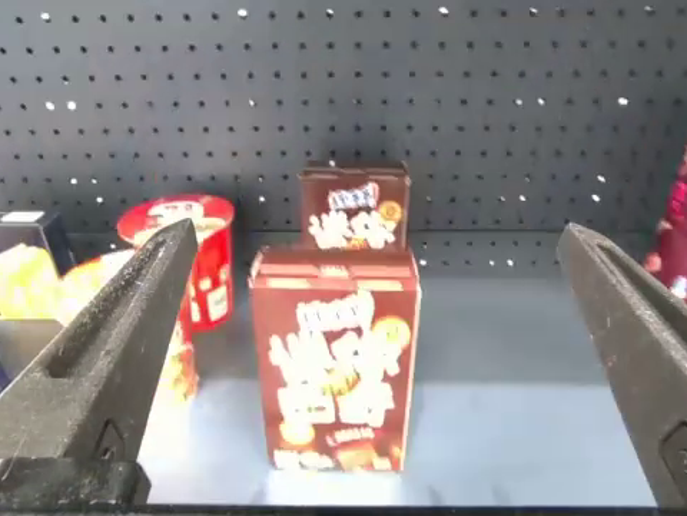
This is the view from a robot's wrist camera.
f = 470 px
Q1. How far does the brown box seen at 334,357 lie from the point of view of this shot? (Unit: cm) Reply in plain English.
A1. It's about 27 centimeters away.

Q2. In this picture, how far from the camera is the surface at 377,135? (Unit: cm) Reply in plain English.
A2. Roughly 45 centimeters.

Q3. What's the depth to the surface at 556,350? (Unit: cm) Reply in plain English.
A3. 43 centimeters.

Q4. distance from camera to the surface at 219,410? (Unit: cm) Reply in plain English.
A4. 36 centimeters, roughly.

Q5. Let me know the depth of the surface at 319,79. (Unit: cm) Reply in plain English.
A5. Its depth is about 43 centimeters.

